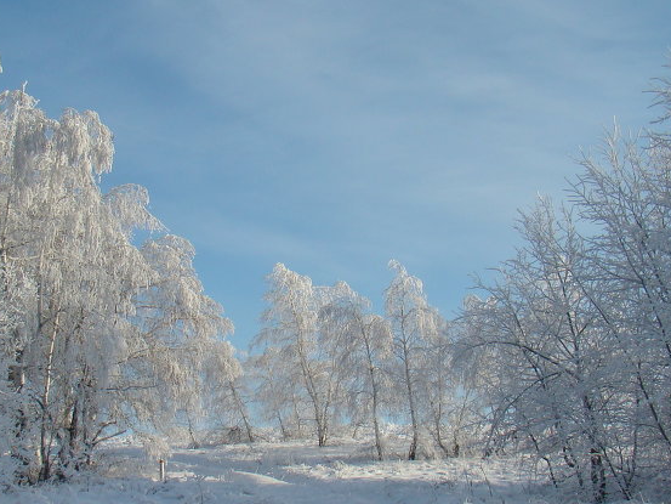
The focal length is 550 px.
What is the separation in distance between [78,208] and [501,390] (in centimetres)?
1256

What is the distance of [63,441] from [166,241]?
372 inches

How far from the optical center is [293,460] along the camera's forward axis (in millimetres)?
23717

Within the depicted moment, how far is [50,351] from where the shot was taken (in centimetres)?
1460

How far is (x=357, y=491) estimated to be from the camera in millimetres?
15299

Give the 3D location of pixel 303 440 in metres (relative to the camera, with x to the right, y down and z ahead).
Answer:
(-2.01, 11.93, 33.14)

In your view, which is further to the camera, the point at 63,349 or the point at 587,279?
the point at 63,349

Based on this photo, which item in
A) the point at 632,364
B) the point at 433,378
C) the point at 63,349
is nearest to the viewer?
the point at 632,364

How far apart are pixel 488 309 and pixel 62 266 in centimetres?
1164

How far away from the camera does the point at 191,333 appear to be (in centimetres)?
1969

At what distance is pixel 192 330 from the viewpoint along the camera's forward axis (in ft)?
64.8

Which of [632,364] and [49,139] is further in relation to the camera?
[49,139]

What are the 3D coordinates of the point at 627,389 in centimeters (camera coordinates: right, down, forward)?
(499, 238, 927)

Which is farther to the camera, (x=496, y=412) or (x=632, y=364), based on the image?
(x=496, y=412)

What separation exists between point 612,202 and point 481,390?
5898 mm

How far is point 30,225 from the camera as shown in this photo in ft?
52.2

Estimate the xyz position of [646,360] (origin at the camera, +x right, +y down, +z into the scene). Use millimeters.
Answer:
(4836, 1721, 8533)

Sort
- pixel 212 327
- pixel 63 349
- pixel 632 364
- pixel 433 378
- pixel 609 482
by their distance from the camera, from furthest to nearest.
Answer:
pixel 433 378 → pixel 212 327 → pixel 63 349 → pixel 609 482 → pixel 632 364

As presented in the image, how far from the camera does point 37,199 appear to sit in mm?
15628

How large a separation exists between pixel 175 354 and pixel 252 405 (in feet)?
56.4

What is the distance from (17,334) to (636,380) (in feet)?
46.7

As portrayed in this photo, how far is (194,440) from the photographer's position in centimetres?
2661

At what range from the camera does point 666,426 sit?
8.75m
